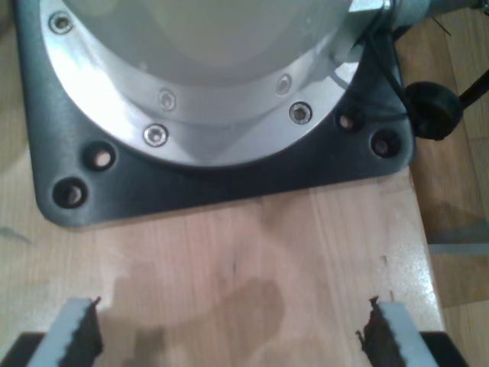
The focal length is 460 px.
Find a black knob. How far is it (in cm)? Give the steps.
Position in the image: (432, 112)
Opposite edges: (430, 82), (442, 139)
Size in pixels = sqrt((442 - 430)^2 + (139 - 82)^2) = 58 px
Physical size: about 2.5 cm
Depth = focal length * physical size / size in pixels = 460 * 2.5 / 58 = 19.8 cm
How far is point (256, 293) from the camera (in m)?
0.181
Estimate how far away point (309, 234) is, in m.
0.186
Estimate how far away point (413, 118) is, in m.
0.190
